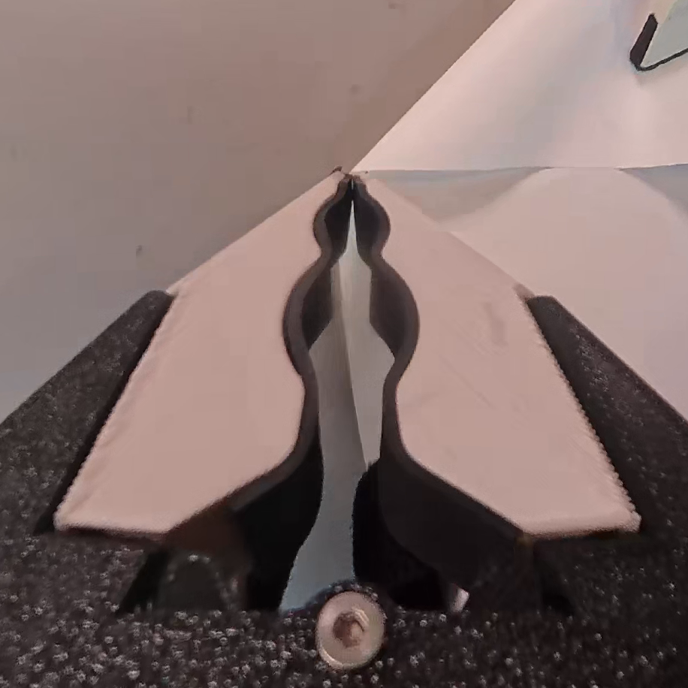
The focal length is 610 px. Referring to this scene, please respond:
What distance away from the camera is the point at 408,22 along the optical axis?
6.06 inches

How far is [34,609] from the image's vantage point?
0.206 ft

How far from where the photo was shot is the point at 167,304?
96 millimetres

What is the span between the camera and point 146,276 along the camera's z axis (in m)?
0.162

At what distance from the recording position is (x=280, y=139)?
15.8 cm

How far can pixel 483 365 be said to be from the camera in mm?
85

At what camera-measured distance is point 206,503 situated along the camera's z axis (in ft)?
0.231
